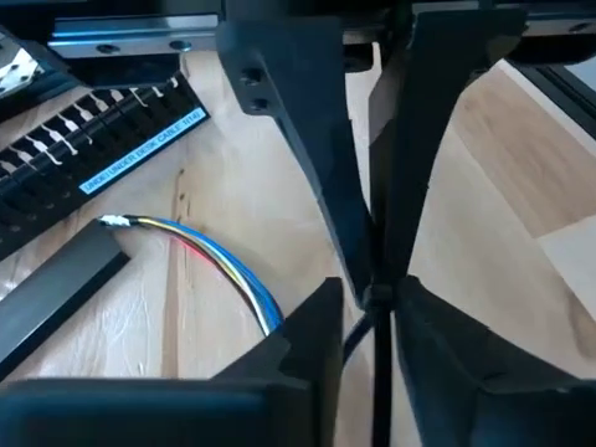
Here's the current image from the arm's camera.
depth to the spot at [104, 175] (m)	0.316
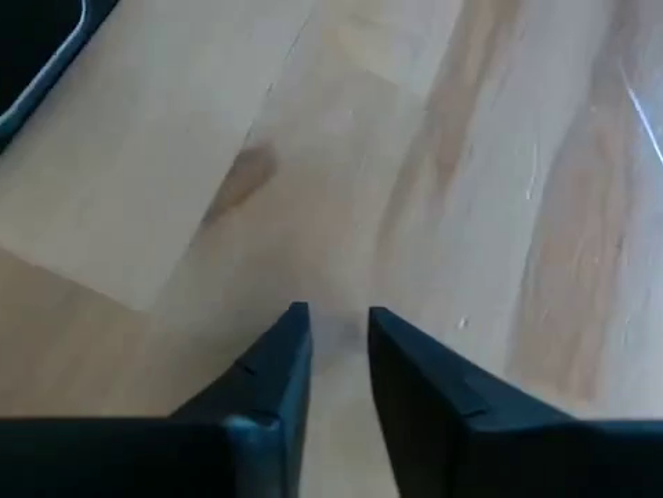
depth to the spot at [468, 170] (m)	0.140
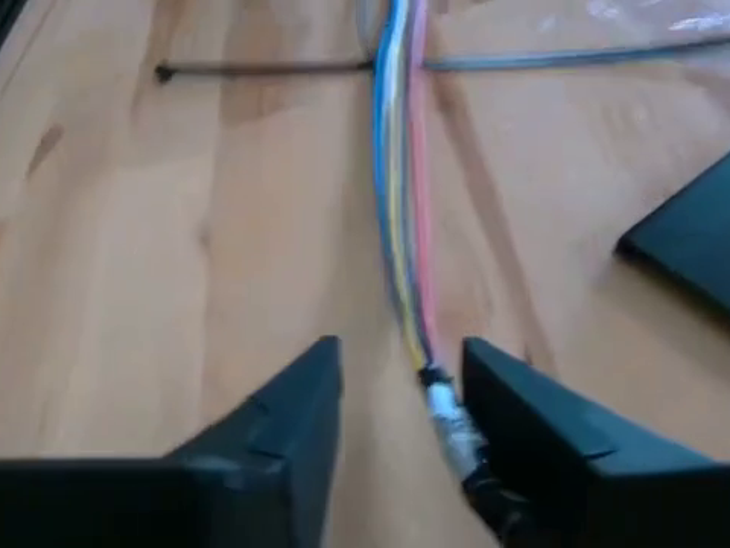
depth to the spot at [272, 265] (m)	0.162
